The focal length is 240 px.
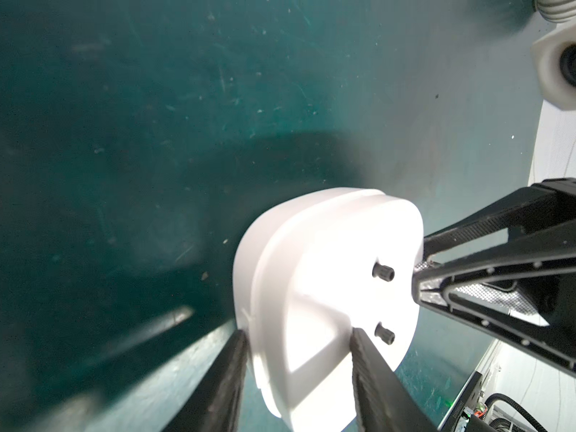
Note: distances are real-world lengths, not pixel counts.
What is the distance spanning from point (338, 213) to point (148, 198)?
0.211 feet

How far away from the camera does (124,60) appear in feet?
0.219

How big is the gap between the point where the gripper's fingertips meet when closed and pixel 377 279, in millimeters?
41

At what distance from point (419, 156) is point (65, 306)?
0.663 feet

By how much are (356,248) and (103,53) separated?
9.3 centimetres

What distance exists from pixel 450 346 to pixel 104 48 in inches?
15.97

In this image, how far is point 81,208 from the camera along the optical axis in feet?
0.223

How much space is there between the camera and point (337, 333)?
0.089 m

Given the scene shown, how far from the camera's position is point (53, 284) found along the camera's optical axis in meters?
0.068

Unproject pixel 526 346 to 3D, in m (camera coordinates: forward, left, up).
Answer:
(0.106, -0.108, -0.055)

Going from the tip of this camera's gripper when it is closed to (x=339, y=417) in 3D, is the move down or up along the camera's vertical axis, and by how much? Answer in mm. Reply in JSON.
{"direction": "down", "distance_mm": 26}

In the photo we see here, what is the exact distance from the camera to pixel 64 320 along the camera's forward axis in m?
0.071

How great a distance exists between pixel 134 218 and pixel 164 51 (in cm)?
4.7

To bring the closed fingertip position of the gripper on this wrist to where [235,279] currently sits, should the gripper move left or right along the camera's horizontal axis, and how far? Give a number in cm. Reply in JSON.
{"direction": "left", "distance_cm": 2.5}

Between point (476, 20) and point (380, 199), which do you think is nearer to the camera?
point (380, 199)

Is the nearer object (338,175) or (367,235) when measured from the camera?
(367,235)

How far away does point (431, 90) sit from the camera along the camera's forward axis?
0.169 meters

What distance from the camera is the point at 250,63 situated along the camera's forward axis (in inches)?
3.45

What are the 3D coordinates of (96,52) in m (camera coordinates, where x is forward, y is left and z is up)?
(0.063, 0.049, 0.039)

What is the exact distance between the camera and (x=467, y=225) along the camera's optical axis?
132 mm

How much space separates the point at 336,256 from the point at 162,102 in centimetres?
7.2

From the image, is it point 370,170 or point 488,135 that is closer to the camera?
point 370,170

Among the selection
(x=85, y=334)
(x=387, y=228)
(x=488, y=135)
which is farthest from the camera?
(x=488, y=135)

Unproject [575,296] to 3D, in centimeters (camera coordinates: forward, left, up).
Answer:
(10.5, -13.1, -3.4)

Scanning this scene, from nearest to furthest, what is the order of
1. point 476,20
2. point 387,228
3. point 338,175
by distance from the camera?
point 387,228, point 338,175, point 476,20

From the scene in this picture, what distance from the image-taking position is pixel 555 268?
0.320 ft

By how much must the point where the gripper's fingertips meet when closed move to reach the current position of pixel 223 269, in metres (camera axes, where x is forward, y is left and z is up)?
(0.001, 0.030, 0.028)
